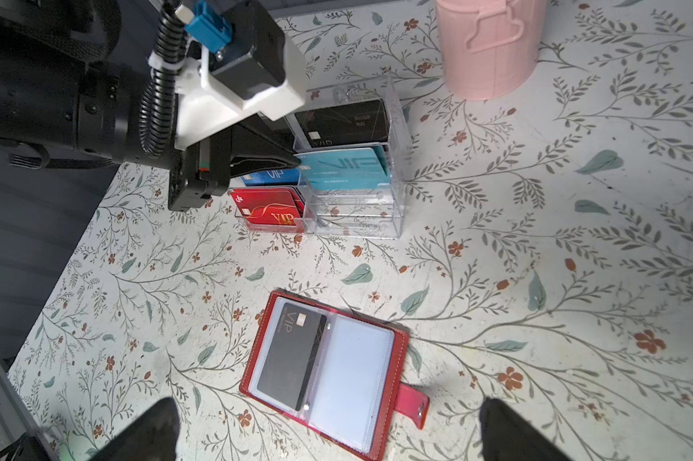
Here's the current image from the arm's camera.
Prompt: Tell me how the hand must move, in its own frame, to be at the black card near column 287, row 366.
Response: 4.0 centimetres left, 15.4 centimetres down and 15.9 centimetres forward

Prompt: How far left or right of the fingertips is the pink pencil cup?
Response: 12.9 centimetres right

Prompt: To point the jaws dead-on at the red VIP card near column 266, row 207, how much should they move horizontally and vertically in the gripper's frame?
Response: 7.0 centimetres left and 3.8 centimetres down

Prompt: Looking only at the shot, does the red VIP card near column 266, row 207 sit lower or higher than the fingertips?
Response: Higher

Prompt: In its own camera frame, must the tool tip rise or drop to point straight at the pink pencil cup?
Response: Up

